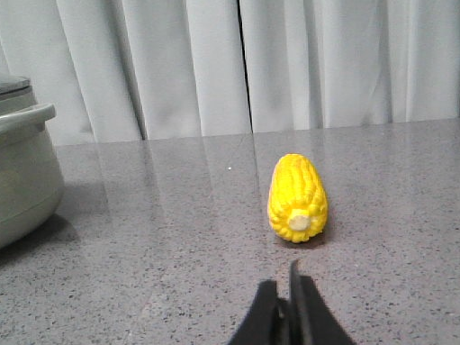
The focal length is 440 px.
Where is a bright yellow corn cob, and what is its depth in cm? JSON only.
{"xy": [296, 202], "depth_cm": 35.8}
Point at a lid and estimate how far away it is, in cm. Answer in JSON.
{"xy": [6, 84], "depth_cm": 40.3}
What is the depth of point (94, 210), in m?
0.491
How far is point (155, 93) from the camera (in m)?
0.769
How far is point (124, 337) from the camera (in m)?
0.279
